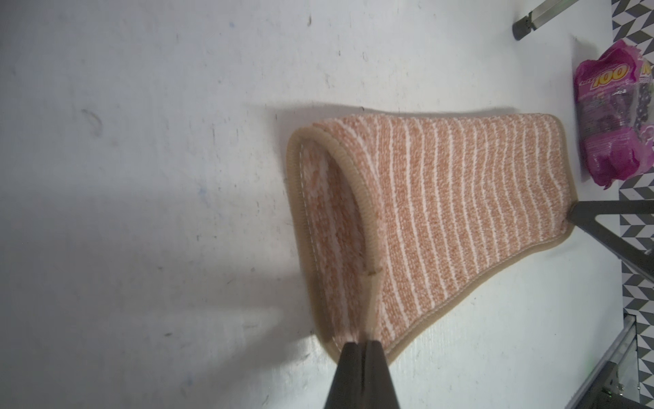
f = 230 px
Estimate how far from the lens pixel column 284, row 352 is.
A: 0.074 m B: 0.109 m C: 0.050 m
B
How far do you reckon pixel column 141, row 169 is from pixel column 417, row 304?
A: 0.317 m B: 0.145 m C: 0.468 m D: 0.214 m
B
Along the viewing direction, how far away is pixel column 401, row 139?
A: 0.127 m B: 0.083 m
A
Are the camera and pixel column 590, row 273 separated by more than 0.56 m?
A: Yes B: No
B
Find the distance between pixel column 141, row 169 and the camera.
A: 0.355 m B: 0.173 m C: 0.084 m
C
